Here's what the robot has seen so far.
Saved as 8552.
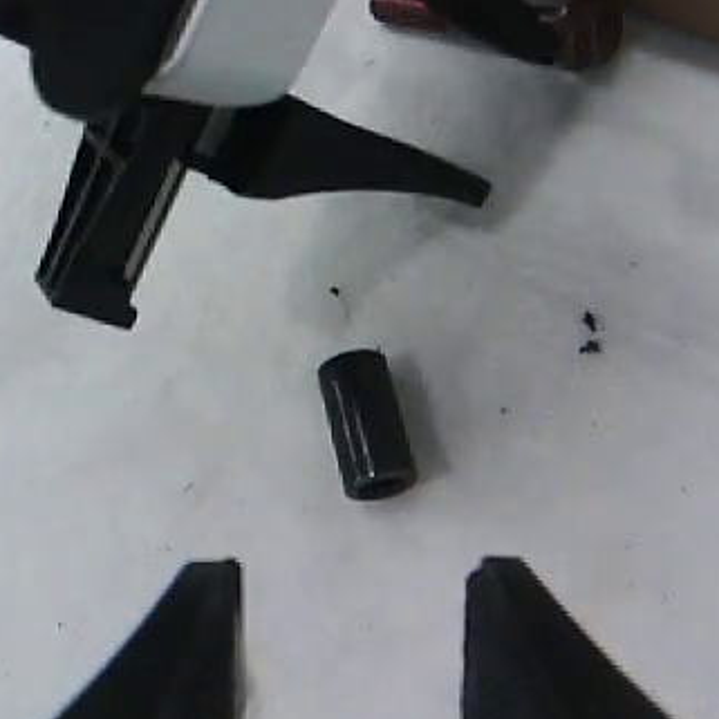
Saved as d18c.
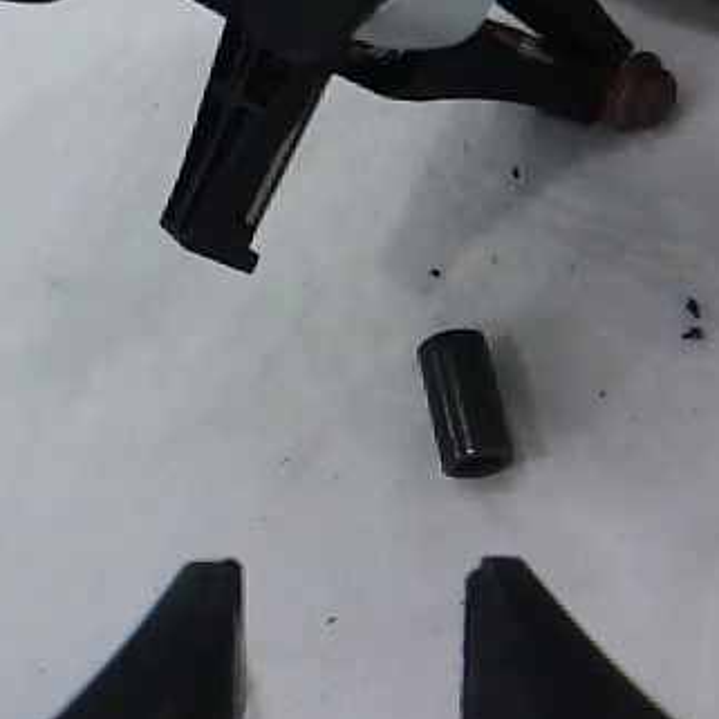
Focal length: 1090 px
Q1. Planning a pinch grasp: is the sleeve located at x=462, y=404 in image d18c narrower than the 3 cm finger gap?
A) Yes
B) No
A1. A

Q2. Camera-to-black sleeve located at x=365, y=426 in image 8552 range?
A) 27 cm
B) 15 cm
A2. A

